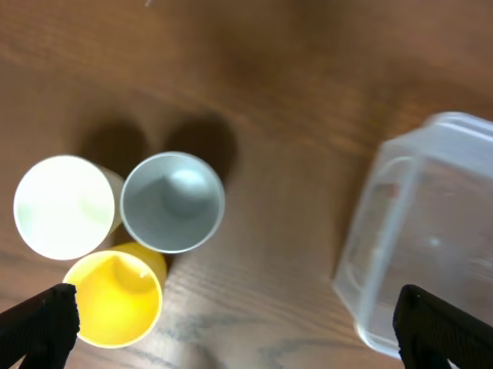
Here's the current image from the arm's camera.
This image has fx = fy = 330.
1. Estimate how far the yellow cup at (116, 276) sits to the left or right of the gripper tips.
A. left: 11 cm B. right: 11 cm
A
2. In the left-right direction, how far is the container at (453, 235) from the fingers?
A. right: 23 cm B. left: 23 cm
A
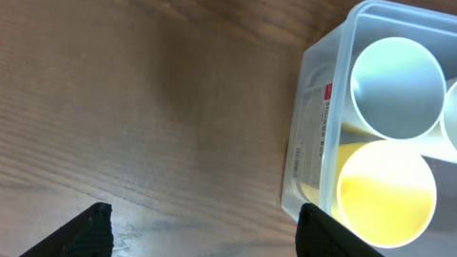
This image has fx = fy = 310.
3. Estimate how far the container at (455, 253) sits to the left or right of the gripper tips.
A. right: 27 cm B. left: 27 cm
A
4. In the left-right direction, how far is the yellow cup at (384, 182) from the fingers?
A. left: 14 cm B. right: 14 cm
B
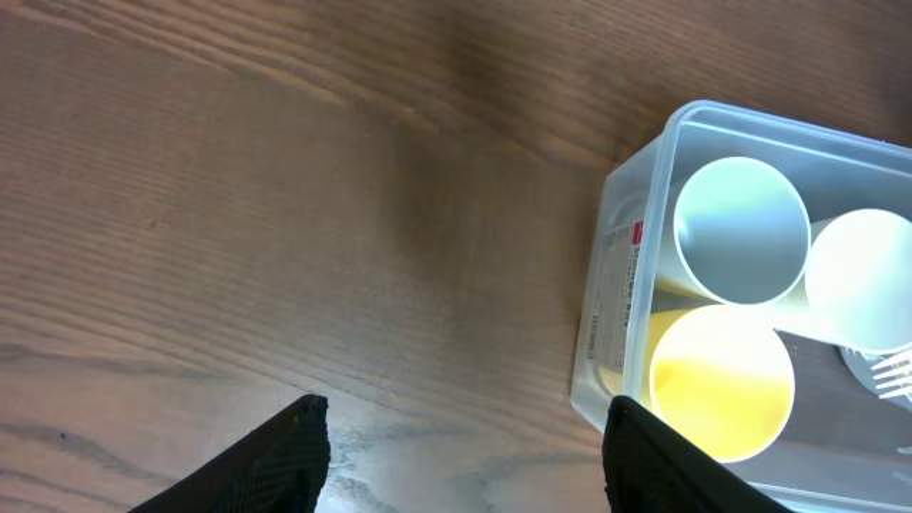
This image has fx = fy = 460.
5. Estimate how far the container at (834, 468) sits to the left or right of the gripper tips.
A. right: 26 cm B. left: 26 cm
A
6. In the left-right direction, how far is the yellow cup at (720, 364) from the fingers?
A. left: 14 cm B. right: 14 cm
B
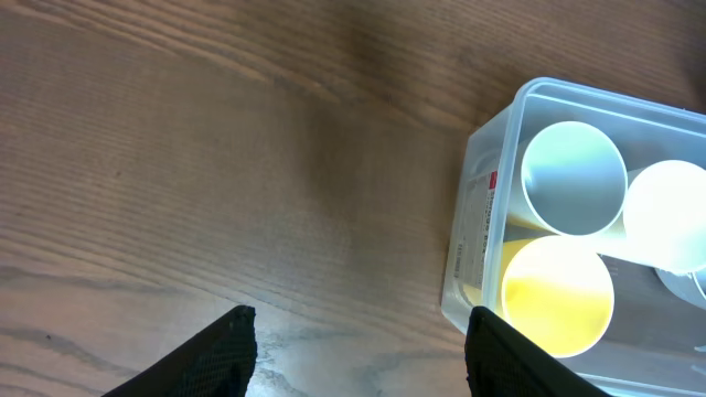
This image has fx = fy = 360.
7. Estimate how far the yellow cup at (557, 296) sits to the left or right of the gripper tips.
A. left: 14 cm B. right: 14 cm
B
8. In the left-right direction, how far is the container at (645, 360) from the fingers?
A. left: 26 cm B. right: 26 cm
B
